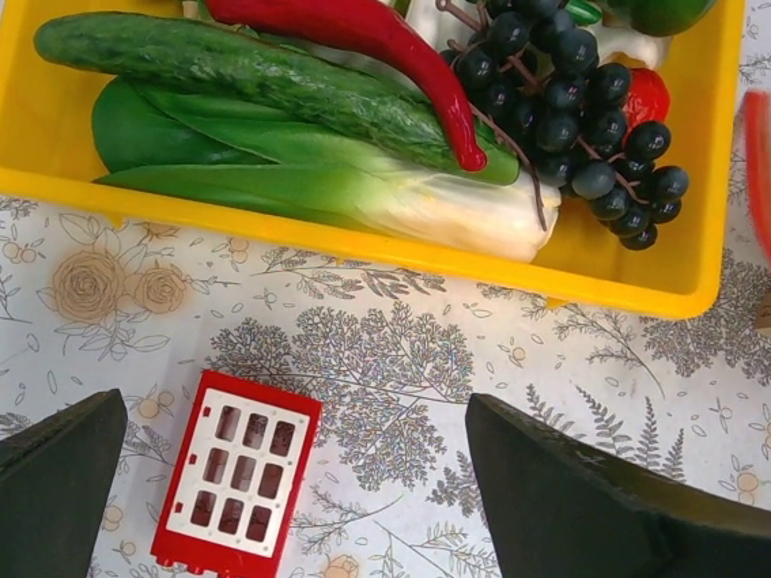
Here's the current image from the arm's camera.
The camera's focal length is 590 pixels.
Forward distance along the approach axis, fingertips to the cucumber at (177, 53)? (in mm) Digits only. 169
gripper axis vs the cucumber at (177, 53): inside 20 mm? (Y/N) N
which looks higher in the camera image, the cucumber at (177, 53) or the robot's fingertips the cucumber at (177, 53)
